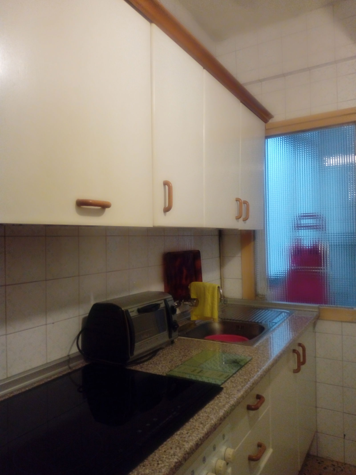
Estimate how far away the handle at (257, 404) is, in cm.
125.3
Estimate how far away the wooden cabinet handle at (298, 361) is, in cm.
177.2
